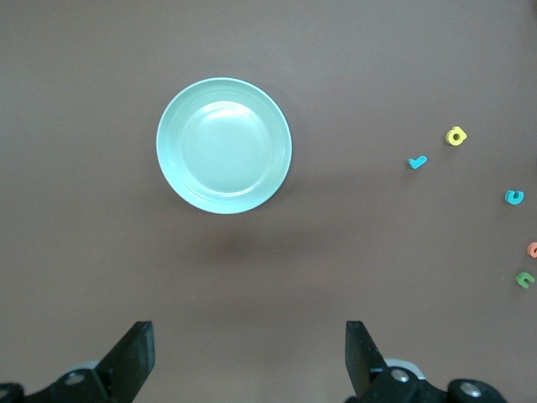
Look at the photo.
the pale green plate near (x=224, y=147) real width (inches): 7.8
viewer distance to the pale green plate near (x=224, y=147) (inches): 19.4
